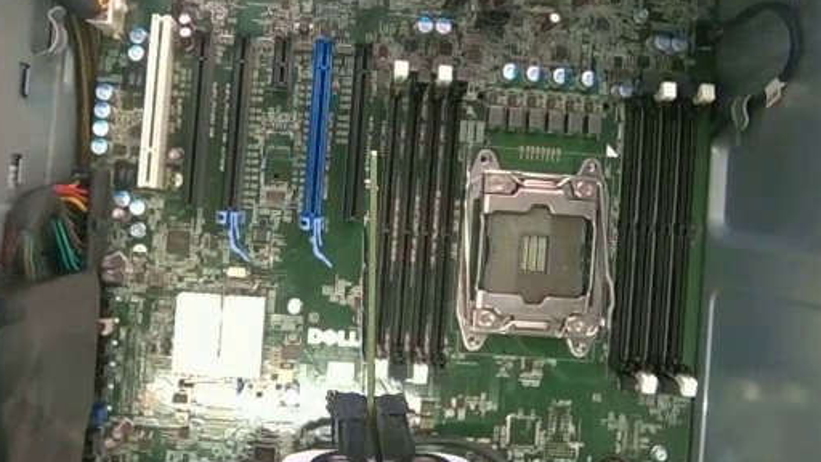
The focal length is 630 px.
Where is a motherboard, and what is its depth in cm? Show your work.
Pixel: (528, 114)
Endpoints: (115, 204), (701, 233)
Apparent span = √((701 - 115)² + (233 - 204)²) = 587 px
Actual span ≈ 30.4 cm
Depth = focal length × actual span / apparent span = 630 × 30.4 / 587 = 32.6 cm
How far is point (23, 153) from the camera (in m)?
0.268
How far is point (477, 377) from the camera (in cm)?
32.6
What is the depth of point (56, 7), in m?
0.287
